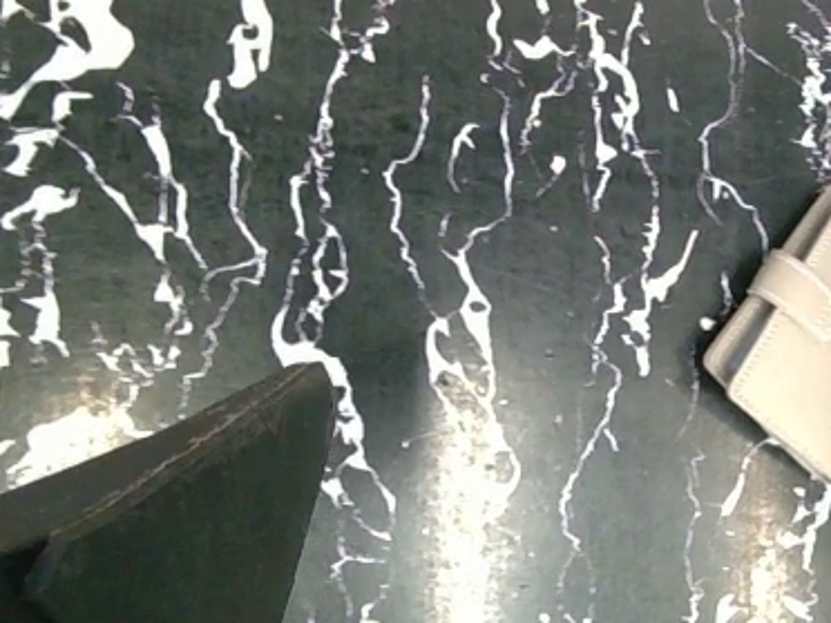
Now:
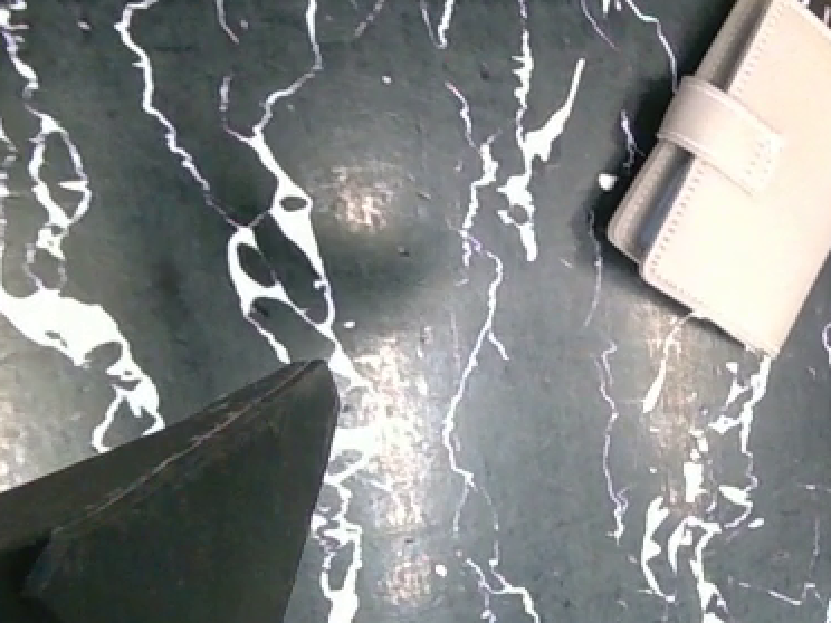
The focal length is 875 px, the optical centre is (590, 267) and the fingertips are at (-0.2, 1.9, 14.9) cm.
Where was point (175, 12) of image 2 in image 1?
[422, 168]
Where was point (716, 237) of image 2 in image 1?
[789, 375]
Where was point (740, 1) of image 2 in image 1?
[819, 200]
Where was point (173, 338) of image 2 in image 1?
[379, 390]
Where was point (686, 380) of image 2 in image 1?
[760, 495]
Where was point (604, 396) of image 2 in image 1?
[690, 495]
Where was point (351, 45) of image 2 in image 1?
[532, 202]
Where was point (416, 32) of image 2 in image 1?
[578, 198]
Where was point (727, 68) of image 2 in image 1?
[805, 246]
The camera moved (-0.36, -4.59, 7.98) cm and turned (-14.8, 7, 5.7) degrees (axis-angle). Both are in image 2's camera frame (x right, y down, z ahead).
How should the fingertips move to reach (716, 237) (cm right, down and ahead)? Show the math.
Match in image 1: (789, 375)
Lens distortion: small
Without the rotation = (789, 375) rotated by (14.8, -7, -5.7) degrees = (678, 133)
Shift in y = 133 − 237 = -104 px
Pixels from centre = 133 − 267 = -134 px
Depth = (focal length × move down − pixels from centre × move ahead) ÷ shift = (875 × (-4.59) − (-134) × 7.98) ÷ (-104) = (-4016.25 − (-1069.32)) ÷ (-104) = -2946.93 ÷ (-104) = 28.3 cm
Right of the camera = (x − centre x) × depth ÷ focal length = (716 − 590) × 28.3 ÷ 875 = 4.1 cm
Down from the camera = (y − centre y) × depth ÷ focal length = (237 − 267) × 28.3 ÷ 875 = -1.0 cm
Offset = (right, down, depth) − fingertips = (4.1, -1.0, 28.3) − (-0.2, 1.9, 14.9) = (4.3, -2.9, 13.4) cm
Between the fingers? no
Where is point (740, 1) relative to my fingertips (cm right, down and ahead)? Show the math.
Match in image 1: (819, 200)
Lens distortion: small
Without the rotation = (819, 200) rotated by (14.8, -7, -5.7) degrees = (698, -51)
Shift in y = -51 − 1 = -52 px
Pixels from centre = -51 − 267 = -318 px
Depth = (focal length × move down − pixels from centre × move ahead) ÷ shift = (875 × (-4.59) − (-318) × 7.98) ÷ (-52) = (-4016.25 − (-2537.64)) ÷ (-52) = -1478.61 ÷ (-52) = 28.4 cm
Right of the camera = (x − centre x) × depth ÷ focal length = (740 − 590) × 28.4 ÷ 875 = 4.9 cm
Down from the camera = (y − centre y) × depth ÷ focal length = (1 − 267) × 28.4 ÷ 875 = -8.6 cm
Offset = (right, down, depth) − fingertips = (4.9, -8.6, 28.4) − (-0.2, 1.9, 14.9) = (5.1, -10.5, 13.5) cm
Between the fingers? no
